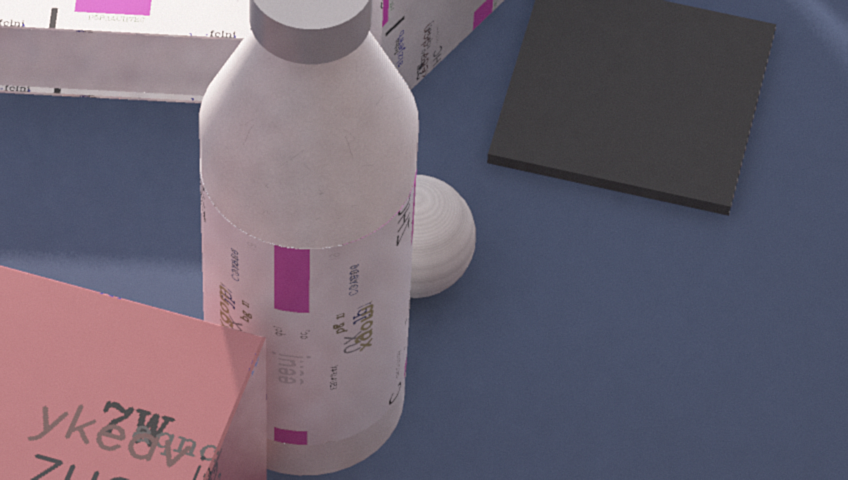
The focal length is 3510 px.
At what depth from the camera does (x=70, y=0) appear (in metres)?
1.027

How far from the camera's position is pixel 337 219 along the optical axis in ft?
2.873

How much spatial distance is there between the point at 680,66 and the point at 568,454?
0.468ft

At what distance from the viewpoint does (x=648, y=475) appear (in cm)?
96.9

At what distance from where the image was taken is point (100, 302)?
2.970ft

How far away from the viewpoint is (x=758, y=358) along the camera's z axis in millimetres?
995

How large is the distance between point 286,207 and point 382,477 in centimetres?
12.2

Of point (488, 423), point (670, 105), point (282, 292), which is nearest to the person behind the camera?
point (282, 292)

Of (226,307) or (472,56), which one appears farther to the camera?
(472,56)

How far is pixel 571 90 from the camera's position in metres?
1.046

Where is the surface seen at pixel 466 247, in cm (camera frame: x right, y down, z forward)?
(1.2, 0.2, 98.6)

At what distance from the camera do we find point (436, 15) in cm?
103.6

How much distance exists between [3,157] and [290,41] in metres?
0.211

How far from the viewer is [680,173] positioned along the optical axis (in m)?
1.029

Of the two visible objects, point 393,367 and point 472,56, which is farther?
point 472,56

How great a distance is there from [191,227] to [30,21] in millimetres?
76

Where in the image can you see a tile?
[635, 98]

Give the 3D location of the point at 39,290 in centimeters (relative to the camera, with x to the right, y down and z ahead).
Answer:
(-9.9, 1.3, 90.7)
